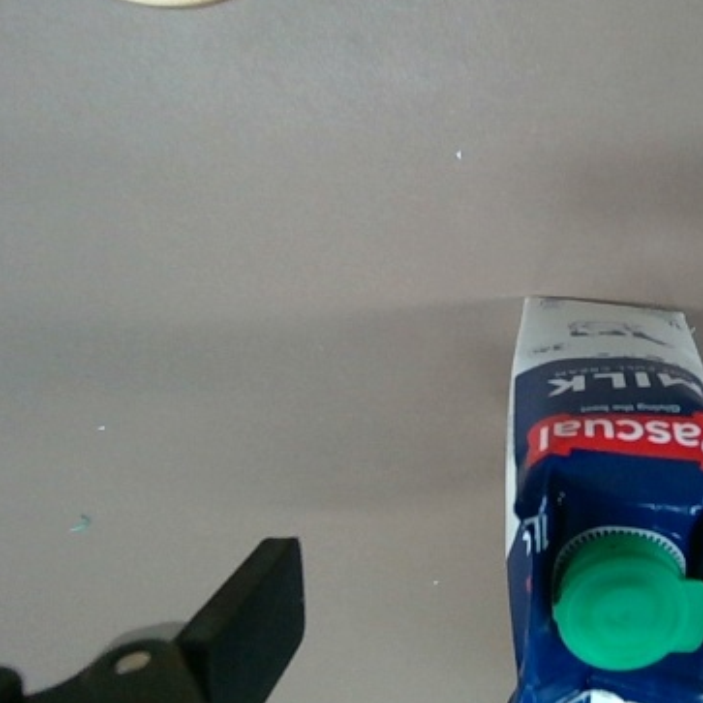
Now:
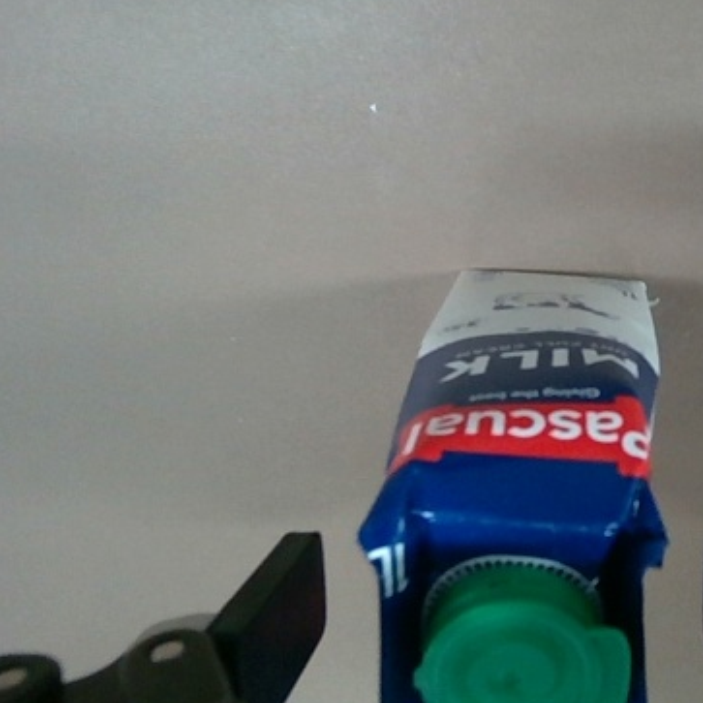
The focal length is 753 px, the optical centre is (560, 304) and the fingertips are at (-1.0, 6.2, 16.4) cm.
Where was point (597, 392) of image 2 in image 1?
[678, 408]
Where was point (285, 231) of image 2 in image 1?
[374, 257]
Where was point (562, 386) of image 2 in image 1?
[651, 402]
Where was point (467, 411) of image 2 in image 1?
[582, 419]
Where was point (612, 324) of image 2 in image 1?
[671, 352]
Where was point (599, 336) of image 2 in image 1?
[666, 362]
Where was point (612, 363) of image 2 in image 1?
[683, 385]
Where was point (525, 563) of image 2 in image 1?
[632, 532]
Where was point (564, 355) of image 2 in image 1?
[645, 377]
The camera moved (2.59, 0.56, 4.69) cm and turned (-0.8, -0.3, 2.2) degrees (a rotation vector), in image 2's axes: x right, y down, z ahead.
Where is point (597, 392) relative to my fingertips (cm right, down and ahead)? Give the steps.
Same point in image 1: (678, 408)
Lens distortion: small
Without the rotation = (678, 408) rotated by (0.8, 0.3, -2.2) degrees = (686, 393)
Shift in x = 686 − 597 = 89 px
Pixels from centre = 686 − 560 = 126 px
Depth = (focal length × move right − pixels from centre × move ahead) ÷ shift = (753 × 2.59 − 126 × 4.69) ÷ 89 = (1950.27 − 590.94) ÷ 89 = 1359.33 ÷ 89 = 15.3 cm
Right of the camera = (x − centre x) × depth ÷ focal length = (597 − 560) × 15.3 ÷ 753 = 0.8 cm
Down from the camera = (y − centre y) × depth ÷ focal length = (392 − 304) × 15.3 ÷ 753 = 1.8 cm
From the fingertips = (right, down, depth) − fingertips = (0.8, 1.8, 15.3) − (-1.0, 6.2, 16.4) = (1.8, -4.4, -1.1) cm
Would closing now pinch that exact spot? no
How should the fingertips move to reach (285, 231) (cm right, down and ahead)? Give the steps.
Same point in image 1: (374, 257)
Lens distortion: small
Without the rotation = (374, 257) rotated by (0.8, 0.3, -2.2) degrees = (376, 254)
Shift in x = 376 − 285 = 91 px
Pixels from centre = 376 − 560 = -184 px
Depth = (focal length × move right − pixels from centre × move ahead) ÷ shift = (753 × 2.59 − (-184) × 4.69) ÷ 91 = (1950.27 − (-862.96)) ÷ 91 = 2813.23 ÷ 91 = 30.9 cm
Right of the camera = (x − centre x) × depth ÷ focal length = (285 − 560) × 30.9 ÷ 753 = -11.3 cm
Down from the camera = (y − centre y) × depth ÷ focal length = (231 − 304) × 30.9 ÷ 753 = -3.0 cm
From the fingertips = (right, down, depth) − fingertips = (-11.3, -3.0, 30.9) − (-1.0, 6.2, 16.4) = (-10.3, -9.2, 14.5) cm
Would closing now pinch that exact spot? no
